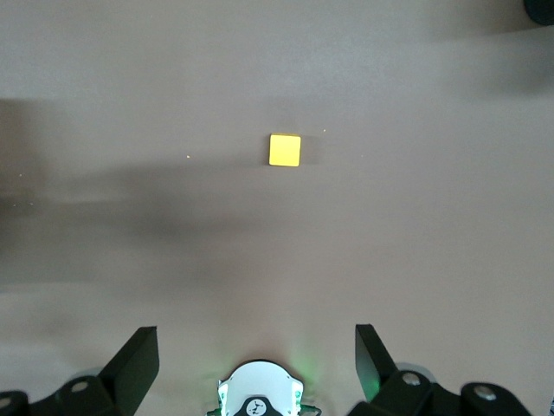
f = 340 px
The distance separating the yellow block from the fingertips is 16.9 inches.
